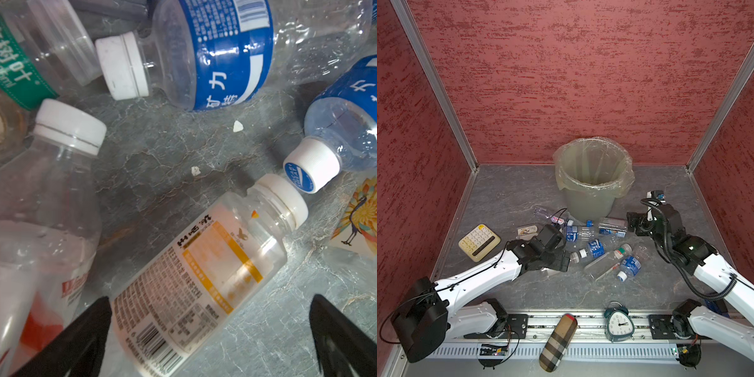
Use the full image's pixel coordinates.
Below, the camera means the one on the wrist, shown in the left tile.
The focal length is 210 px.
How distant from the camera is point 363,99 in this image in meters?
0.116

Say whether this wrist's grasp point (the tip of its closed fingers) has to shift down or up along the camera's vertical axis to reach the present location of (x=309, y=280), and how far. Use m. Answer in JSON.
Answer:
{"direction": "down", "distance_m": 0.026}

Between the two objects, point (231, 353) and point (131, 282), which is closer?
point (131, 282)

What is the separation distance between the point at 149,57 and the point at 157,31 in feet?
0.046

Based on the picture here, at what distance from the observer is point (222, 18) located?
0.335 ft

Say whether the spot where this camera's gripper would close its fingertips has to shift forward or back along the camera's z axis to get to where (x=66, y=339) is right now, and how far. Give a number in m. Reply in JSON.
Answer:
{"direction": "back", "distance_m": 0.020}

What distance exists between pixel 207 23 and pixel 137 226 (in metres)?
0.127

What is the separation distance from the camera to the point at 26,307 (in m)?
0.100

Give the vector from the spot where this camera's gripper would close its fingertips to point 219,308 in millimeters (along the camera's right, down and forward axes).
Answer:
(8, 8, 16)

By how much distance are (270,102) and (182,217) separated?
0.114 m

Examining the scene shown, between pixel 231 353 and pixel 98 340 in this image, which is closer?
pixel 98 340

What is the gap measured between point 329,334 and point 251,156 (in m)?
0.122

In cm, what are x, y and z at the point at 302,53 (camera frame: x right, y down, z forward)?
(6.9, -7.6, 12.0)

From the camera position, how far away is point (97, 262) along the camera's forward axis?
16.1 centimetres

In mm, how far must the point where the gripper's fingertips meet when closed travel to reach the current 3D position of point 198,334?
25

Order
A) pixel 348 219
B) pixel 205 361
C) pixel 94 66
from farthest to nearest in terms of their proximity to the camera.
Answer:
pixel 205 361 > pixel 348 219 > pixel 94 66

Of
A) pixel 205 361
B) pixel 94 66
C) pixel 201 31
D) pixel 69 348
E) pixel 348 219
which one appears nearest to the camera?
pixel 69 348

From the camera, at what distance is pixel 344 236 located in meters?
0.144

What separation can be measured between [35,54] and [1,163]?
0.075m

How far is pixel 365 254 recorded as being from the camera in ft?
0.407

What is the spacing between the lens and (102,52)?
11.4 cm

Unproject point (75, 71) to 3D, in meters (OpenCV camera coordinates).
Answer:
(-0.060, -0.060, 0.122)

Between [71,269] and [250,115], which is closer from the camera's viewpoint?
[71,269]

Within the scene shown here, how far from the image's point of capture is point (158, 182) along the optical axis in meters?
0.164

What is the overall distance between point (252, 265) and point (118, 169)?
11.1 cm

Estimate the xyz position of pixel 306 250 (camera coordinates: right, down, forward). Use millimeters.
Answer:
(104, 51, 177)

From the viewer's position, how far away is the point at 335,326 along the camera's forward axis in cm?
7.1
